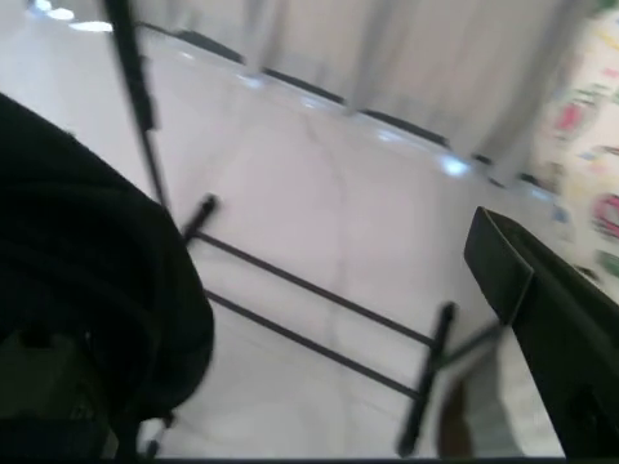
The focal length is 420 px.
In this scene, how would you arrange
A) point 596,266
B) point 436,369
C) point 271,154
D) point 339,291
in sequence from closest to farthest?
1. point 596,266
2. point 436,369
3. point 339,291
4. point 271,154

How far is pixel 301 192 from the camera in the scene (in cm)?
132.3

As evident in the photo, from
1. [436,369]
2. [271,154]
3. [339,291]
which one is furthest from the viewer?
[271,154]

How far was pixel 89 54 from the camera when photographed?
151.9cm

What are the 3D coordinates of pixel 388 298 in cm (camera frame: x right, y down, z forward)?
(21.7, 18.3, 117.2)

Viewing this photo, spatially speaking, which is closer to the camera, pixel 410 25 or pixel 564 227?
pixel 564 227

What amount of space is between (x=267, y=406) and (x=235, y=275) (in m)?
0.351

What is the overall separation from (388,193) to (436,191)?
0.164 meters

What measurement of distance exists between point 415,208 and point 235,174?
583 millimetres

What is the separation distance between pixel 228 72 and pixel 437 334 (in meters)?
1.175

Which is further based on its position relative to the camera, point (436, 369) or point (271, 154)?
point (271, 154)

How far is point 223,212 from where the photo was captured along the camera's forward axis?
1.241 metres

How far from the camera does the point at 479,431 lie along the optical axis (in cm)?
80.8

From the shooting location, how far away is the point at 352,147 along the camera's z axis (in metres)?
1.454

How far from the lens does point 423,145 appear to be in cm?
149.8

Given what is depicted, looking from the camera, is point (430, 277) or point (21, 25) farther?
point (21, 25)

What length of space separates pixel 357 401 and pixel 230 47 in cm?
132.2

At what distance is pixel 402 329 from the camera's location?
44.26 inches

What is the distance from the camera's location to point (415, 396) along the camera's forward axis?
1.021m

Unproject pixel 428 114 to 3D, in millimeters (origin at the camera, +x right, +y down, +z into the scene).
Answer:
(409, -406, 1466)

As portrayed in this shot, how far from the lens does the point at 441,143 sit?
1494mm

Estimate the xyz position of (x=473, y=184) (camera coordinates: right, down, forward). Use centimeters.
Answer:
(54.7, -15.7, 143.2)

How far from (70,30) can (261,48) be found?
2.575ft
